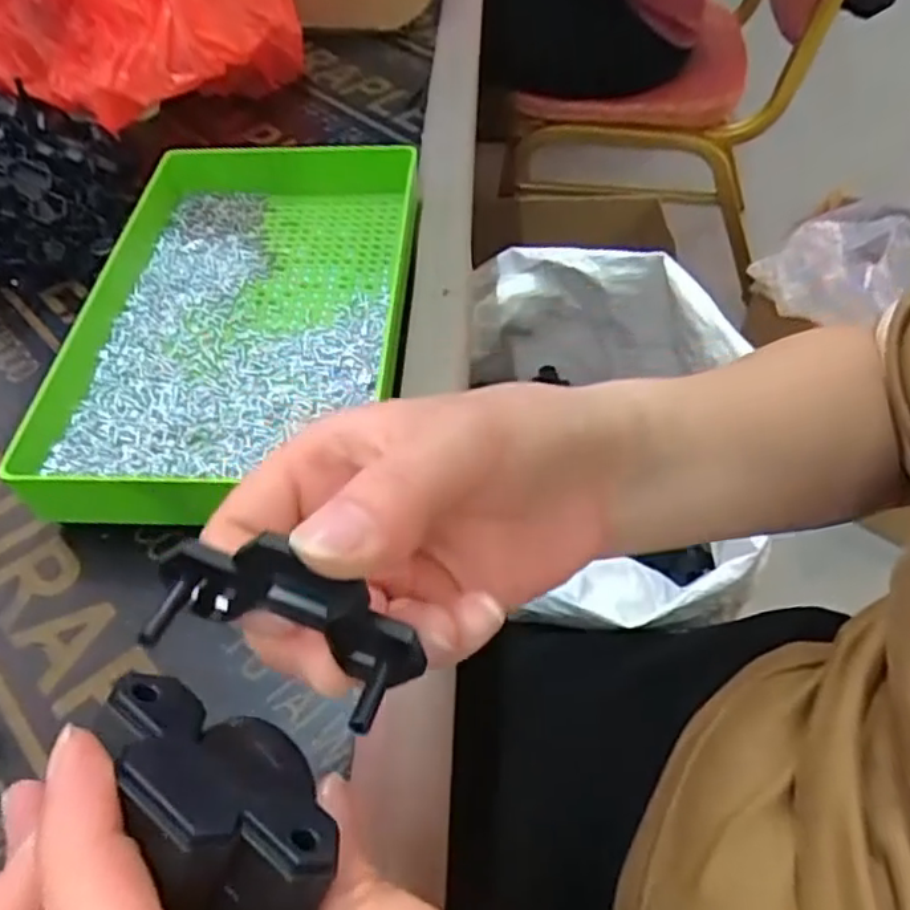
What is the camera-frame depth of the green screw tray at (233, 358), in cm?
39.3
